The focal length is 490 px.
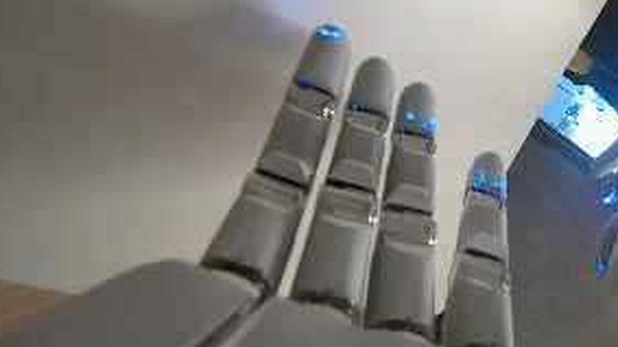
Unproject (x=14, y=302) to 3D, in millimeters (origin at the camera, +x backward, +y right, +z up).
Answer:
(-270, -130, -57)

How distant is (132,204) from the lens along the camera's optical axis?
28.7 cm

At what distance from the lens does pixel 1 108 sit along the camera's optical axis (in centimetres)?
20.9

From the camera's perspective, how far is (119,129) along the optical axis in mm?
252

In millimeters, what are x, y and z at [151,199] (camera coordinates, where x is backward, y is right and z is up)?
(-295, -79, -14)

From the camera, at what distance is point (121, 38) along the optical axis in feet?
0.741

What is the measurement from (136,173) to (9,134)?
65 mm

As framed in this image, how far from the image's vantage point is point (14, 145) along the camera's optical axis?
221 millimetres

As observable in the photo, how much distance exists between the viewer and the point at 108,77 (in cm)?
23.2

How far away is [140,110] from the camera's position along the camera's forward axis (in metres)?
0.254

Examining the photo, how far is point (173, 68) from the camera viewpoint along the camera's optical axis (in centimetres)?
25.3

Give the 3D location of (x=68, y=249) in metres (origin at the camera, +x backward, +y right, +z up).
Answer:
(-0.274, -0.109, -0.036)

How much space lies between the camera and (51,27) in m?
0.205

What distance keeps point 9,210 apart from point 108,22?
0.081m
